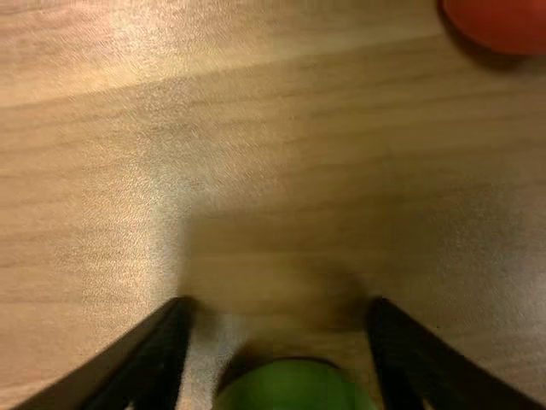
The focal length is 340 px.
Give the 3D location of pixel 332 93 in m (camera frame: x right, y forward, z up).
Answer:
(0.014, 0.082, 0.027)

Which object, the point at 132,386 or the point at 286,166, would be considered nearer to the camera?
the point at 132,386

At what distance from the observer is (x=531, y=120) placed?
3.31 inches

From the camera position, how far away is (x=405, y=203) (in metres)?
0.09

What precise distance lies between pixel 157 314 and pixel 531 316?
10.5cm

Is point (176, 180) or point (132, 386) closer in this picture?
point (132, 386)

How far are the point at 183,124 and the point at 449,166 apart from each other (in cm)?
6.9

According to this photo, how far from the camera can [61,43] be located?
7.9cm

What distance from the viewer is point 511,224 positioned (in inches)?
3.56

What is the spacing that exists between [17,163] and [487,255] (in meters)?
0.13

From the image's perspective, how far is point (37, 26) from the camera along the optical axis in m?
0.08

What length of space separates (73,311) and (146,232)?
0.109 ft

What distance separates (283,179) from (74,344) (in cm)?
7.9

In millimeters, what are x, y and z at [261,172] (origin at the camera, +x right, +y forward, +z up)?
(-4, 86, 8)

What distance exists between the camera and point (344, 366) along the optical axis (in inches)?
3.95

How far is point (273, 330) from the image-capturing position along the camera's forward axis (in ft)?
0.32

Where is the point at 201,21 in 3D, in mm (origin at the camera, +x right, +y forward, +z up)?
(-17, 78, 43)

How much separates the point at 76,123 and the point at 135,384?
6.3 centimetres

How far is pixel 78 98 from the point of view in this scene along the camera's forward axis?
8.2 centimetres

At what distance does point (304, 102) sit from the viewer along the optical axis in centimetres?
8.2
